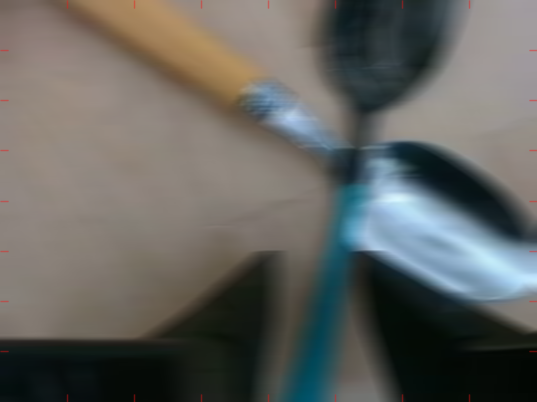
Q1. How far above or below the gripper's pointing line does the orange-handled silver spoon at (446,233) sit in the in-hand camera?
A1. Up by 1.1 centimeters

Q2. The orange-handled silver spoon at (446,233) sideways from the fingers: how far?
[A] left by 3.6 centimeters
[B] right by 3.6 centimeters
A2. [B]

